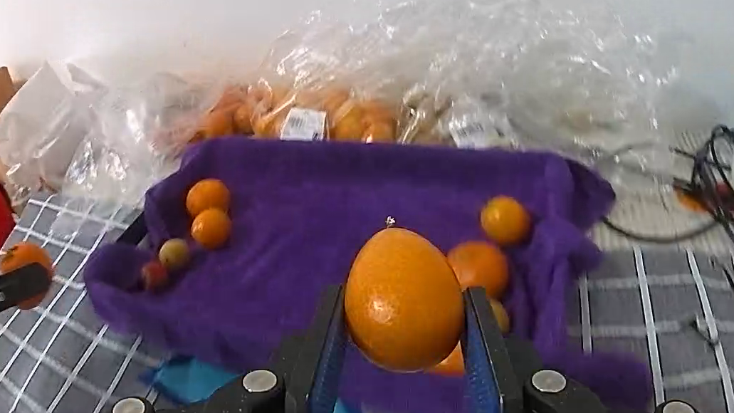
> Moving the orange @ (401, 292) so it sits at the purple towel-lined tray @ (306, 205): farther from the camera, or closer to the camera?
farther
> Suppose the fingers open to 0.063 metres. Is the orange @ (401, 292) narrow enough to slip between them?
yes
